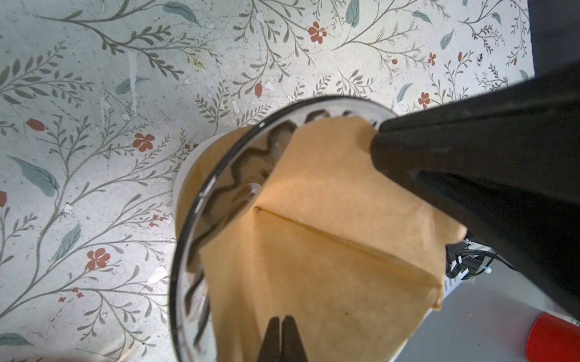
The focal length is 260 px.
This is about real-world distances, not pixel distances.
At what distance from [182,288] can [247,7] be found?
21.9 cm

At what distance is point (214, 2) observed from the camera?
203 mm

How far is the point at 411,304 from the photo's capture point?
117mm

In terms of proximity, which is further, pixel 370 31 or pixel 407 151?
pixel 370 31

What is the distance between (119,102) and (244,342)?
17.5 centimetres

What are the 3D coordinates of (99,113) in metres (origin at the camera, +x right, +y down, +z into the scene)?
(-0.135, -0.044, 0.176)

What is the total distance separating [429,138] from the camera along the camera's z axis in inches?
2.88

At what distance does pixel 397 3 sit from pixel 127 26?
0.267 m

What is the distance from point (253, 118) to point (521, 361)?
72.0 cm

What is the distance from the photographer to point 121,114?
0.182 metres

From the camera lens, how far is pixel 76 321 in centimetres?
18.2

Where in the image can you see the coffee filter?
(330, 253)

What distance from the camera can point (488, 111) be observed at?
67 millimetres

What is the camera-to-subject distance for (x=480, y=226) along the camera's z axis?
7.7cm

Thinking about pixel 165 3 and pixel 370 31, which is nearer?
pixel 165 3

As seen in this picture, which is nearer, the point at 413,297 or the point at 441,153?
the point at 441,153

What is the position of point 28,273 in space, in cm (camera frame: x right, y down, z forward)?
(-17.9, 6.0, 16.7)

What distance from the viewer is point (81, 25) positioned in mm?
167
